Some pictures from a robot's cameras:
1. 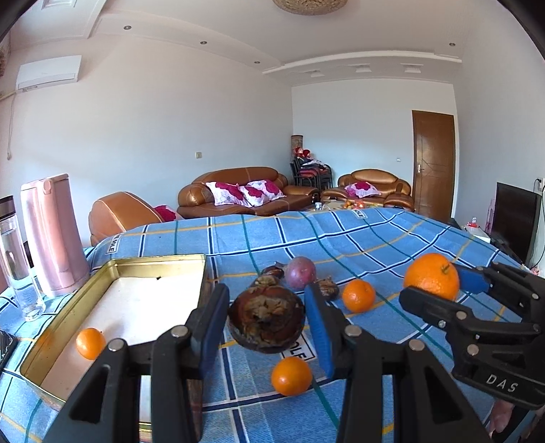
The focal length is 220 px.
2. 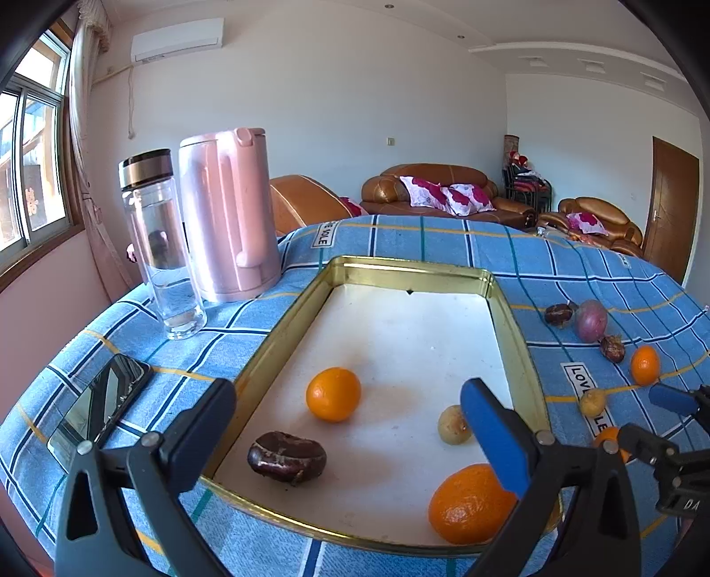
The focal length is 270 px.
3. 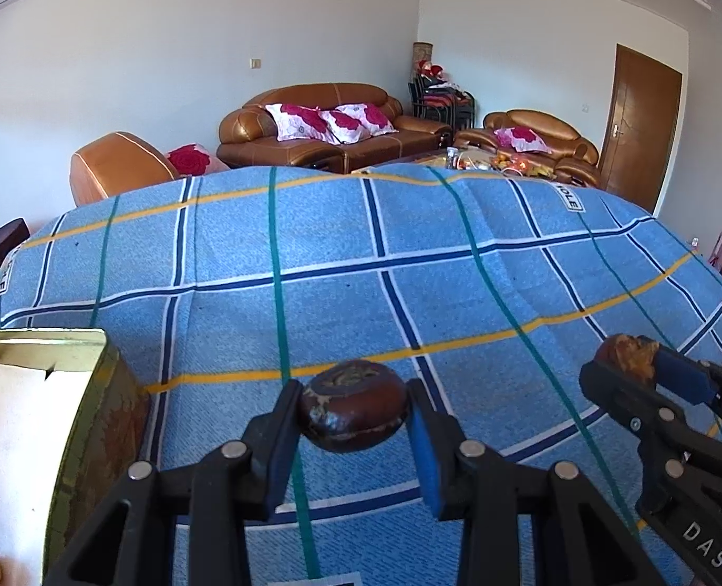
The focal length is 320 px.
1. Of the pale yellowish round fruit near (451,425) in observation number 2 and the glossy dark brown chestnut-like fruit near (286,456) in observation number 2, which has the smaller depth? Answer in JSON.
{"estimate": "glossy dark brown chestnut-like fruit"}
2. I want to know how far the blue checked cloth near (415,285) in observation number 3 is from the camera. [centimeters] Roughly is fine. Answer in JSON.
{"estimate_cm": 23}
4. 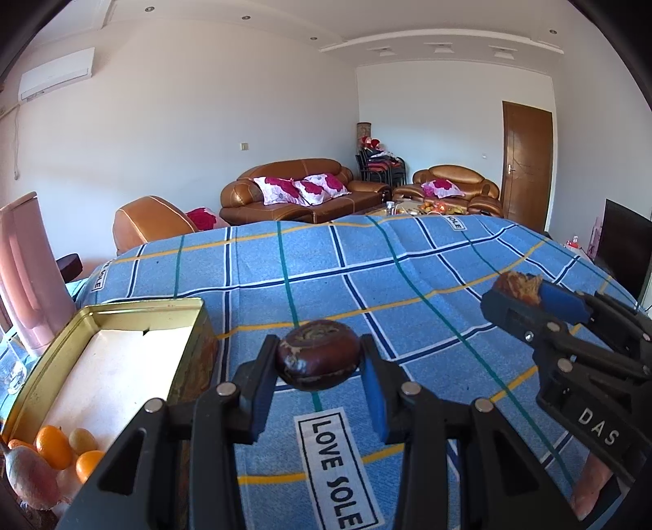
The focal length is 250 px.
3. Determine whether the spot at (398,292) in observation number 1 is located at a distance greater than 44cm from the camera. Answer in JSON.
{"estimate": false}
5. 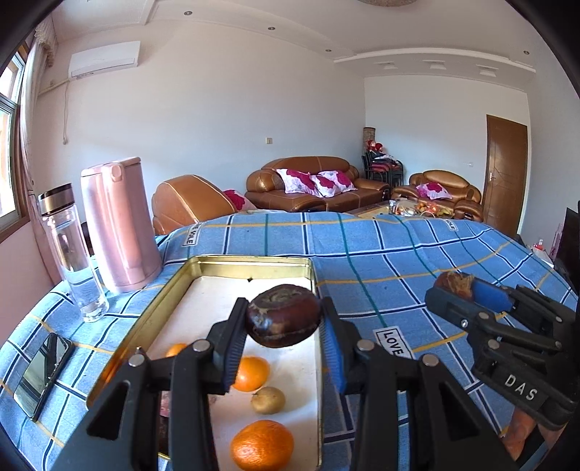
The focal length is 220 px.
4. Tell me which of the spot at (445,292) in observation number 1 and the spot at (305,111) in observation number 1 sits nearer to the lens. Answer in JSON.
{"estimate": "spot at (445,292) in observation number 1"}
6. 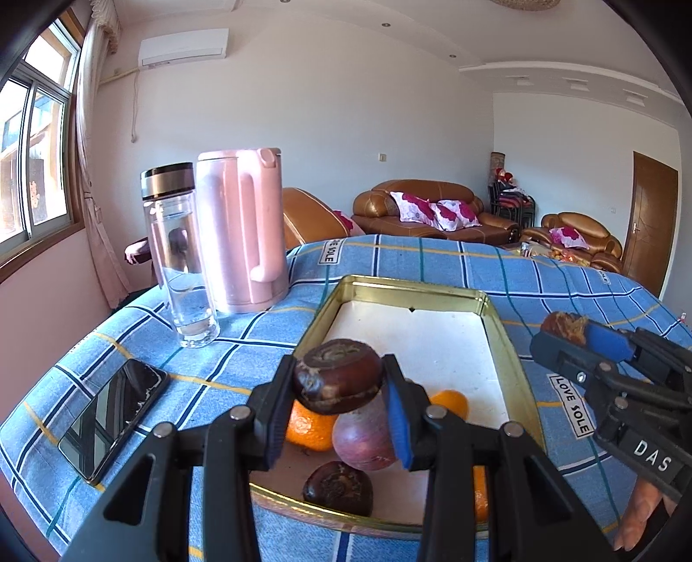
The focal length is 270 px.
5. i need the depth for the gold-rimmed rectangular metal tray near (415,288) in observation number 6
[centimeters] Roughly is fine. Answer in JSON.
{"estimate_cm": 34}
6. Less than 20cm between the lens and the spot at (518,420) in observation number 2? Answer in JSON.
{"estimate": true}
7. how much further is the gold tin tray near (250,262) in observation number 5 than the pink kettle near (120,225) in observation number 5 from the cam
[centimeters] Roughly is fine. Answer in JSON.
{"estimate_cm": 9}
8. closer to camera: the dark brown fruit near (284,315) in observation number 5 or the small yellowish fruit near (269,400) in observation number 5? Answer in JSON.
{"estimate": "dark brown fruit"}
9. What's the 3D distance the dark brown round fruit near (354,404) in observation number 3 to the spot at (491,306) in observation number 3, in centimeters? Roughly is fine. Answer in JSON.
{"estimate_cm": 16}
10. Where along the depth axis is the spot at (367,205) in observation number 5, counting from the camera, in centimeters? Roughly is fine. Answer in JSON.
{"estimate_cm": 286}
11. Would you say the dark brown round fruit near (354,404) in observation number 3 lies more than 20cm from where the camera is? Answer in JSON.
{"estimate": false}
